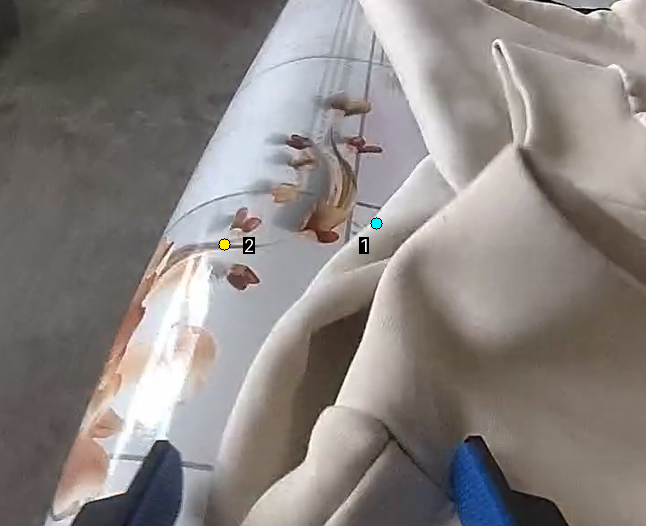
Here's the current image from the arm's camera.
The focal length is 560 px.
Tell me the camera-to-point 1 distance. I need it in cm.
16.4
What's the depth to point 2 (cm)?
17.9
